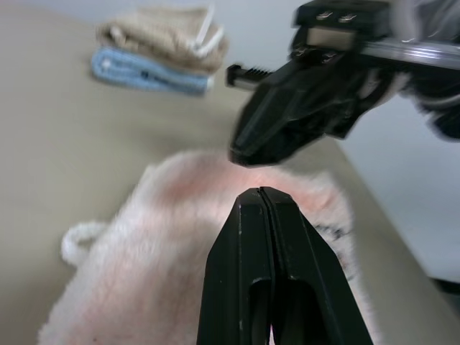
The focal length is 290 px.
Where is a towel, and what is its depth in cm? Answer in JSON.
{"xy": [116, 66], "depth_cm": 33.0}
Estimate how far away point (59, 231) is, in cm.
15.3
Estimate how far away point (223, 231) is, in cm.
7.6
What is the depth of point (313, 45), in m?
0.137
